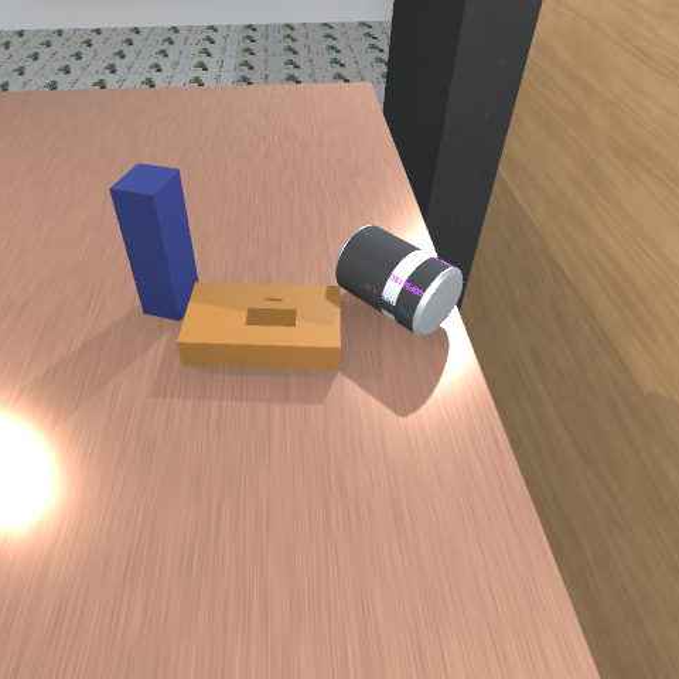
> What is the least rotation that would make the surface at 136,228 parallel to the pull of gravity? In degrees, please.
0
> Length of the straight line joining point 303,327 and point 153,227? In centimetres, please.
16
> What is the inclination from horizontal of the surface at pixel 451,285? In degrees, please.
90
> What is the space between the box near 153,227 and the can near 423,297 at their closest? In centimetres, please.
15
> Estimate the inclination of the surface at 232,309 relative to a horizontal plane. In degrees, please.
0
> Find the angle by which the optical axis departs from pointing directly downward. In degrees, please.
46
